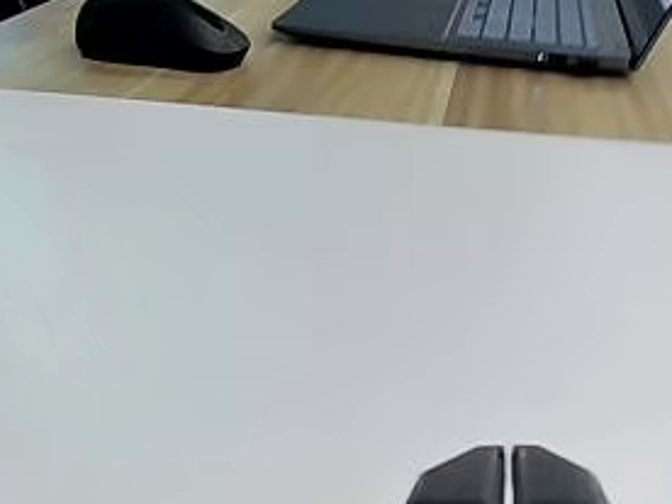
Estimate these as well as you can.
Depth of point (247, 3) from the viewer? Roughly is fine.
Approximately 23 in.
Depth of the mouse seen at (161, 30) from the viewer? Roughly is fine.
Approximately 18 in.
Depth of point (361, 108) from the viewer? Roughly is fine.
Approximately 16 in.
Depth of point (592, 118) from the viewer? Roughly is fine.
Approximately 16 in.
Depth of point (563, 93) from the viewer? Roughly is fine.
Approximately 17 in.
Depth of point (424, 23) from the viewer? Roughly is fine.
Approximately 20 in.
